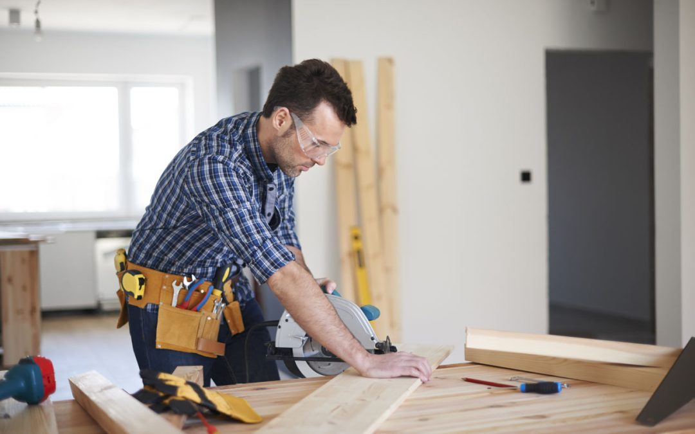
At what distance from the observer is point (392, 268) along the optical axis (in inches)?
173

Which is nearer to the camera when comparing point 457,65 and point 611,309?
point 457,65

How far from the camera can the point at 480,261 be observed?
15.3 feet

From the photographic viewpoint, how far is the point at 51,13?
6.67 meters

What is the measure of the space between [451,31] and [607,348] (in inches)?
125

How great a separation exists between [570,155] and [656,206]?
2.51m

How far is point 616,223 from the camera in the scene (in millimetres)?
6625

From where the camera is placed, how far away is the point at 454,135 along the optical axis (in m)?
4.59

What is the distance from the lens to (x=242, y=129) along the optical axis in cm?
202

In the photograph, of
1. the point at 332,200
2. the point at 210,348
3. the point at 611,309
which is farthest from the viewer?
the point at 611,309

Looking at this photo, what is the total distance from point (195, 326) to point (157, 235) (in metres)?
0.29

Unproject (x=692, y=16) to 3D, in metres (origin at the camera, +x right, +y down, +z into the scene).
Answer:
(1.96, -1.14, 4.17)

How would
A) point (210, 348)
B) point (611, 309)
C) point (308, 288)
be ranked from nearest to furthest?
point (308, 288)
point (210, 348)
point (611, 309)

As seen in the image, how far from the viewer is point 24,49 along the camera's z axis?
7406 mm

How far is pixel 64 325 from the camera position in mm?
6777

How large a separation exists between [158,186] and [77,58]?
6135 mm

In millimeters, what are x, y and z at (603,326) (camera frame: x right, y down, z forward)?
(2124, 914, 6090)

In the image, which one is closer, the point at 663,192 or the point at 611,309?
the point at 663,192

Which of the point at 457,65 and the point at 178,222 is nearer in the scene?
the point at 178,222

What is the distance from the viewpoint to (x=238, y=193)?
1789 mm

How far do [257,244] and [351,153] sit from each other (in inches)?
104

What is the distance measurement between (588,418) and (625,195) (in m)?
5.53

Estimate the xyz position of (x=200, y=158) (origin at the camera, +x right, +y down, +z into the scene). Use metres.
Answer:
(-0.37, -0.15, 1.84)
